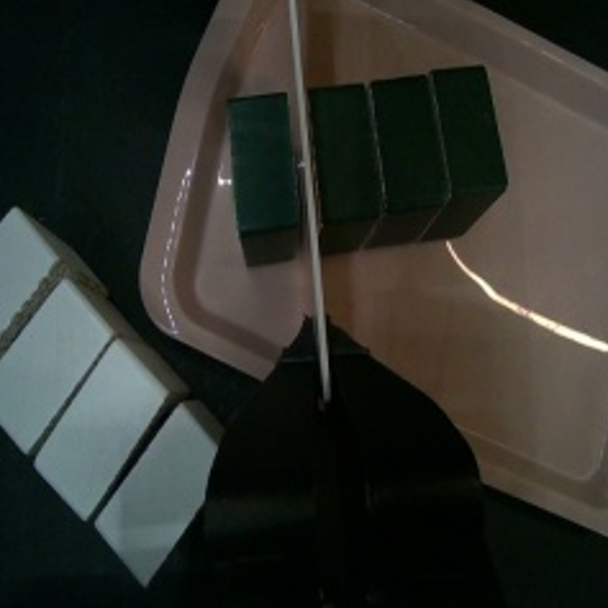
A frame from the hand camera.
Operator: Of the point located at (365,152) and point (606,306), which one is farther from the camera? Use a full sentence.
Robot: Comparing point (606,306) with the point located at (365,152), the object at greater depth is point (606,306).
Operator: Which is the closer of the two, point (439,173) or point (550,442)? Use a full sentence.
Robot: In this photo, of point (439,173) and point (550,442), the one closer to the camera is point (439,173).
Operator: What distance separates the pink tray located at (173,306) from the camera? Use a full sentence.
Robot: The pink tray located at (173,306) has a depth from the camera of 15.2 cm.
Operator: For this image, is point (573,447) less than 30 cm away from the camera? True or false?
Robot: true
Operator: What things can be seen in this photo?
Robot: There are dark green blocks on a pinkish tray, white blocks beside it, and a black gripper with a thin pale strip.
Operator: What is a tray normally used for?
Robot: Carrying or serving things
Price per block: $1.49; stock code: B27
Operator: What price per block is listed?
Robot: The listed price per block is $1.49.
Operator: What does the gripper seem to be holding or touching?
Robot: A thin, pale, blade-like strip
